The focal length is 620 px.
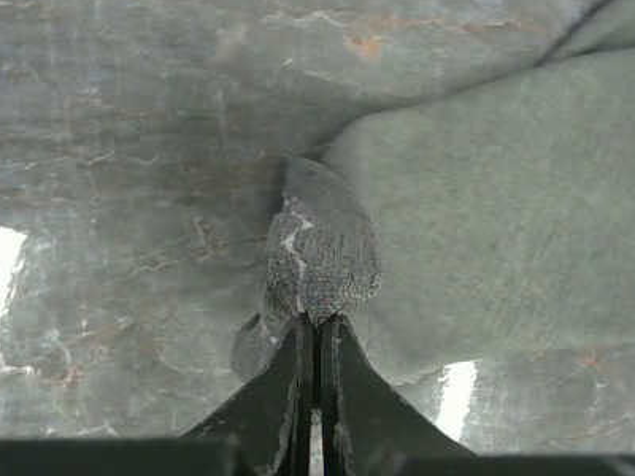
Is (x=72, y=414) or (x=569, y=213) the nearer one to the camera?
(x=72, y=414)

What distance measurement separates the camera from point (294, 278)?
15.6 centimetres

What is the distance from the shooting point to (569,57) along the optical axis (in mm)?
402

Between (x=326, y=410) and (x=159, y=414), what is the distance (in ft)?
0.809

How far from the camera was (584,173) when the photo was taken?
0.409 meters

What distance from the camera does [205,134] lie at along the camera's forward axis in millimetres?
317

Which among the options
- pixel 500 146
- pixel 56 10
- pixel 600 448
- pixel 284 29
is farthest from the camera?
pixel 500 146

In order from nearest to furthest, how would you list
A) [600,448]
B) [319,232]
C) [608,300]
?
[600,448], [319,232], [608,300]

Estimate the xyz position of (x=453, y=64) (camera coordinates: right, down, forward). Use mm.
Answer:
(80, -103, 369)

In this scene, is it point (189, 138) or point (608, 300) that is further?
point (608, 300)

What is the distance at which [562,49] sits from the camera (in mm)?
401

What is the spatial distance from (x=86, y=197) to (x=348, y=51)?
159mm

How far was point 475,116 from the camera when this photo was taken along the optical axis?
37.3 cm

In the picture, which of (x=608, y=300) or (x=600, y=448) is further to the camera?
(x=608, y=300)

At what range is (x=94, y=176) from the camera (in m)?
0.298

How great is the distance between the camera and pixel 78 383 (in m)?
0.298

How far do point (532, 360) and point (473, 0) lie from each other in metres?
0.228

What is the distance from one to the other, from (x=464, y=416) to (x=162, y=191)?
225mm

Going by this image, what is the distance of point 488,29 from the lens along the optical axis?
37.8cm

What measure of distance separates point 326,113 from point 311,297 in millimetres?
207

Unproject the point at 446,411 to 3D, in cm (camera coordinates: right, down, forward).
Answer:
(7.9, 10.6, 37.6)

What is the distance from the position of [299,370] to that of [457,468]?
0.244 feet

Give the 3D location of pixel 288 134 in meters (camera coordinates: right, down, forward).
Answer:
(-0.016, -0.055, 0.333)
